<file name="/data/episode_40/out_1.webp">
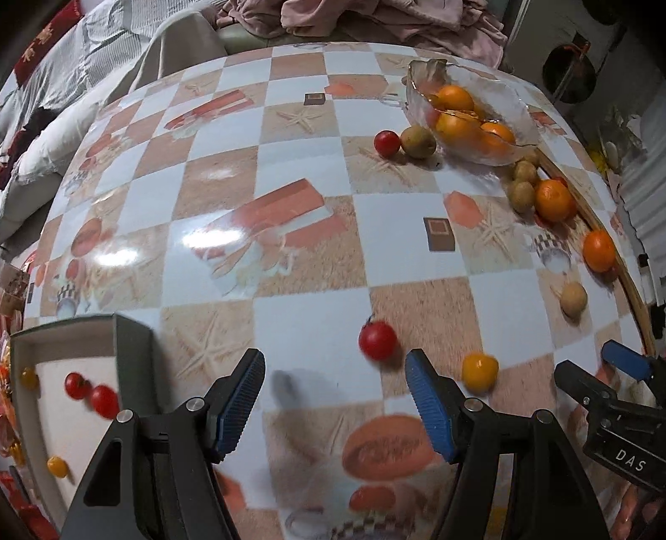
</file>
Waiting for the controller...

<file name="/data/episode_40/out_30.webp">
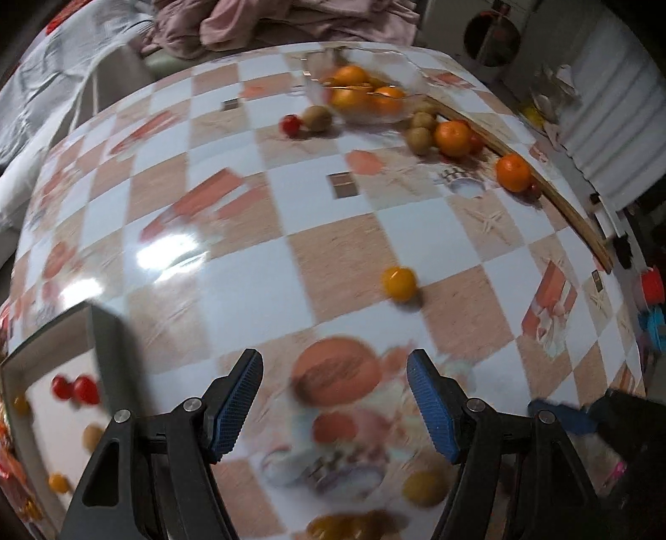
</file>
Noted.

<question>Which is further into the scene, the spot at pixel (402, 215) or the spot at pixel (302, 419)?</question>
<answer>spot at pixel (402, 215)</answer>
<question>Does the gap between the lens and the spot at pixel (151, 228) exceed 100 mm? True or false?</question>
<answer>true</answer>
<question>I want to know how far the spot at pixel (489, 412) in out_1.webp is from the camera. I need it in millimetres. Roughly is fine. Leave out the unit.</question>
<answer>63</answer>
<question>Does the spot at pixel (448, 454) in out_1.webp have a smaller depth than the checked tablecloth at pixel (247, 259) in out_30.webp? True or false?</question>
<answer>true</answer>
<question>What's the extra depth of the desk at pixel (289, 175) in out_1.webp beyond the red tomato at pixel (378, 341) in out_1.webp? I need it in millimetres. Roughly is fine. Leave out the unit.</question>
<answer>54</answer>
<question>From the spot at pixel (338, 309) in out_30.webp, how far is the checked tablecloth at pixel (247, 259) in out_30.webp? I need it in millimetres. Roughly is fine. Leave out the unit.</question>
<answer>68</answer>
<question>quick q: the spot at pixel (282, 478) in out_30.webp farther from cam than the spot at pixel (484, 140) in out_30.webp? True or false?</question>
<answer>false</answer>
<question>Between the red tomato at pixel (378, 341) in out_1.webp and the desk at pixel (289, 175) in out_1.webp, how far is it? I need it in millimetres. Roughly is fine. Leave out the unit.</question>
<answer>128</answer>
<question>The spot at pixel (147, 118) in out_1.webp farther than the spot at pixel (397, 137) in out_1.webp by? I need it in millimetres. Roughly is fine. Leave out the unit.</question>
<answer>53</answer>
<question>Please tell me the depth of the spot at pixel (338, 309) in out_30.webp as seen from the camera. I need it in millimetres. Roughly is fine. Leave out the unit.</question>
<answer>156</answer>
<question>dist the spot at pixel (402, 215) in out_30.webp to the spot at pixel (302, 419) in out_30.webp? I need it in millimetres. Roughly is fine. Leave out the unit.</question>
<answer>153</answer>
